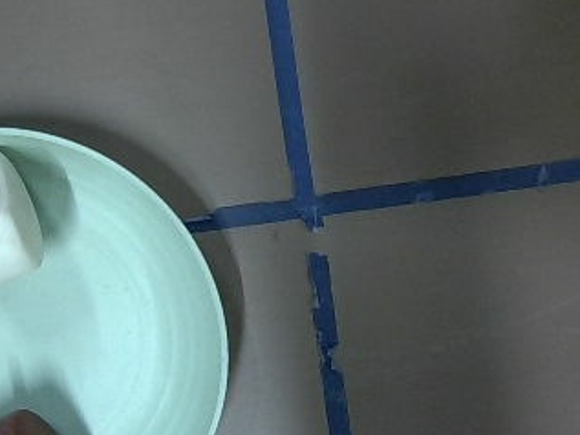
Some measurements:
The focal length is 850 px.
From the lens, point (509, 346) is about 0.396 metres away.
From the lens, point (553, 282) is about 0.393 metres away.
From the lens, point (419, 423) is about 0.400 metres away.
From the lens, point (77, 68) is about 0.381 metres away.
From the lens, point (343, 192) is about 0.388 metres away.
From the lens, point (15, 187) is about 0.361 metres away.
